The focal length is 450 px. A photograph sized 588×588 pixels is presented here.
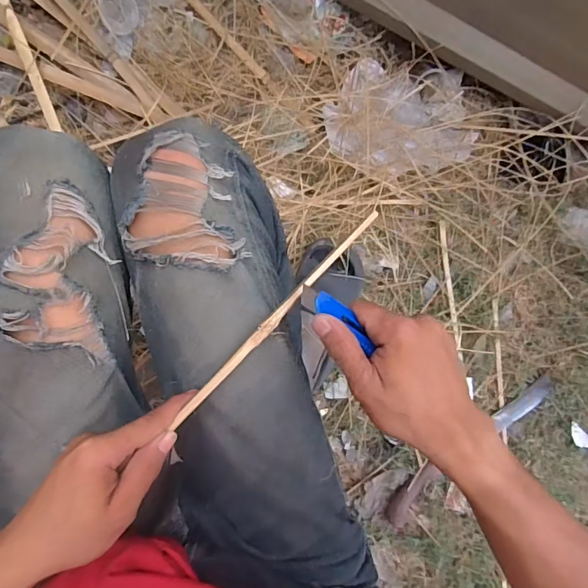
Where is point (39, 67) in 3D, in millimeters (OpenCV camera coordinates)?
(-416, -367, 737)

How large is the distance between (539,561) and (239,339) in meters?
0.274

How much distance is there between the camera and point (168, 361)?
1.249 ft

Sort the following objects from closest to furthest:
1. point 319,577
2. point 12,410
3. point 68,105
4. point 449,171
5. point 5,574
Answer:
point 5,574 → point 12,410 → point 319,577 → point 68,105 → point 449,171

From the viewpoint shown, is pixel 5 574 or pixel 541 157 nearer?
pixel 5 574

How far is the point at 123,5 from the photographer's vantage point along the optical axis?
0.808 meters

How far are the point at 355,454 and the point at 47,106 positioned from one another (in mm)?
770

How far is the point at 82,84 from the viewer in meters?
0.761

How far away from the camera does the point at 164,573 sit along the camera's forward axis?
0.350 metres

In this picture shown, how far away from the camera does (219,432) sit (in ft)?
1.225

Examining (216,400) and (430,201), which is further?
(430,201)

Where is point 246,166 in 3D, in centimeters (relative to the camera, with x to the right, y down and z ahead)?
(-4.1, -10.6, 38.1)

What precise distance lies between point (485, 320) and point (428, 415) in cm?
58.8

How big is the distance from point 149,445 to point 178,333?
0.289 feet

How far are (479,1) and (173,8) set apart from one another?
53.6cm

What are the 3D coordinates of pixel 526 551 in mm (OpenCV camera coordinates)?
(170, 190, 328)

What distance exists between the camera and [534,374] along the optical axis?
864mm

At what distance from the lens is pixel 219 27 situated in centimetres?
85.4

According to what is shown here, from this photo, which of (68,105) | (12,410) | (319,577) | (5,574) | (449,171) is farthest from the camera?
(449,171)

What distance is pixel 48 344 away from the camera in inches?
12.83

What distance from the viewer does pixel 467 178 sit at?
91.7 cm

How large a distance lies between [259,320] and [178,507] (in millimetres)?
210
